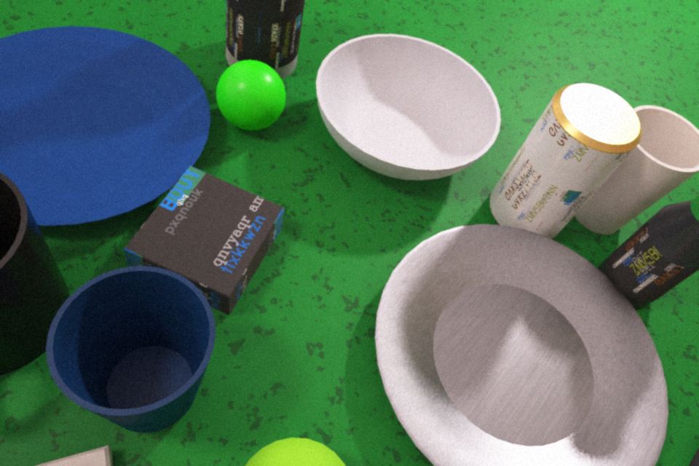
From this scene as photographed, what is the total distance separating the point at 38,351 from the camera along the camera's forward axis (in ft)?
1.134

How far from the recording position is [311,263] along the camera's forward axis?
1.386 ft

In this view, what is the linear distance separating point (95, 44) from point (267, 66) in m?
0.157

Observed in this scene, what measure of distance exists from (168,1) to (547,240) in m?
0.427

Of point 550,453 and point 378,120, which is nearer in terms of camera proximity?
point 550,453

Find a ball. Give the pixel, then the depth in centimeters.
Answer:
(250, 95), 44.0 centimeters

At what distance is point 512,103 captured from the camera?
1.863 feet

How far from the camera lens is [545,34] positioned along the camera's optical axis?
64.6 centimetres

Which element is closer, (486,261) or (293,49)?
(486,261)

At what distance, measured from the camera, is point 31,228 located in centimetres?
29.7

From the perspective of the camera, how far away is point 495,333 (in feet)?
1.358

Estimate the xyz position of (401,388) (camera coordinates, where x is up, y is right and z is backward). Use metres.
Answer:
(-0.101, 0.034, -0.365)

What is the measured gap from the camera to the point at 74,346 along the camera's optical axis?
0.983 feet

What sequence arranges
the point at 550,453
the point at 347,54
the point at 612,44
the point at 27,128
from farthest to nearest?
the point at 612,44 > the point at 347,54 > the point at 27,128 > the point at 550,453

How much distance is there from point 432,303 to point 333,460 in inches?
5.98

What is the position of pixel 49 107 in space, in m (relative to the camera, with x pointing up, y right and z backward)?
(0.102, -0.242, -0.453)

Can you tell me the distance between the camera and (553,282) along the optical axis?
44.2 centimetres

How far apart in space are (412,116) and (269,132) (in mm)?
136
